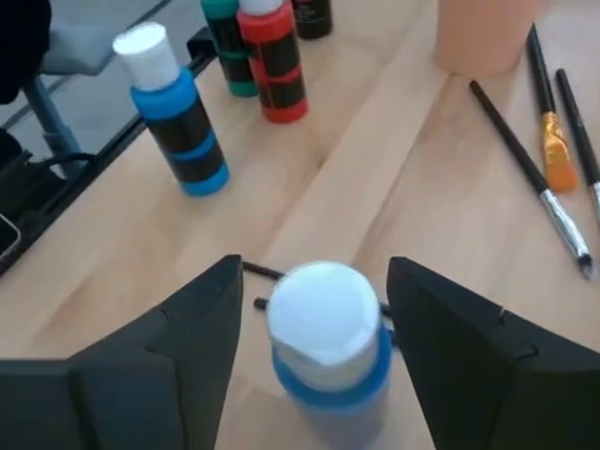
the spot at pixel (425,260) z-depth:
0.209 meters.
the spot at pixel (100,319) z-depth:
0.216 meters.
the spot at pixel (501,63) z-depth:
0.279 meters.
